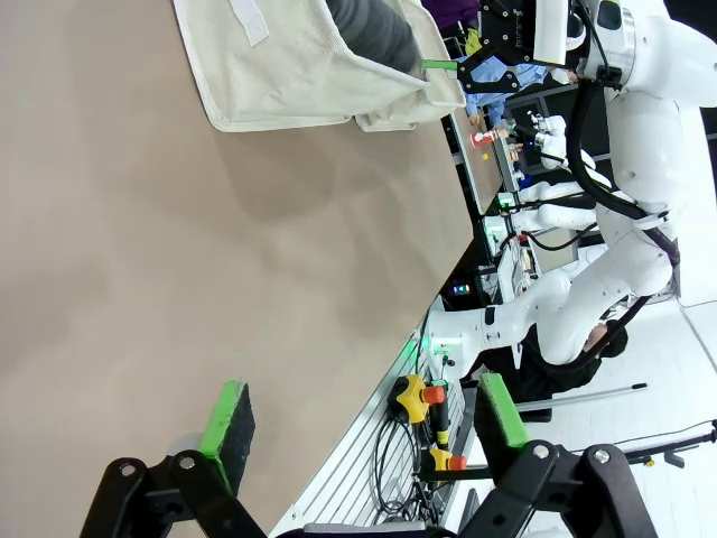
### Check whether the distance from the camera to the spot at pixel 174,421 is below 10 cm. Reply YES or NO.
NO

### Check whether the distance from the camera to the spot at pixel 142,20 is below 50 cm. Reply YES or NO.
YES

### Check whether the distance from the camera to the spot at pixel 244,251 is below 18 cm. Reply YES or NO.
NO

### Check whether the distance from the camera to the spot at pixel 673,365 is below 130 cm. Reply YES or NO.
NO

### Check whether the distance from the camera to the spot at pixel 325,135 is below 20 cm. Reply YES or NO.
NO

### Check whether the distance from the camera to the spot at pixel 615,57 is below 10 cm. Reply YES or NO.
NO

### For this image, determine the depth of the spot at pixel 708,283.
around 300.3 cm

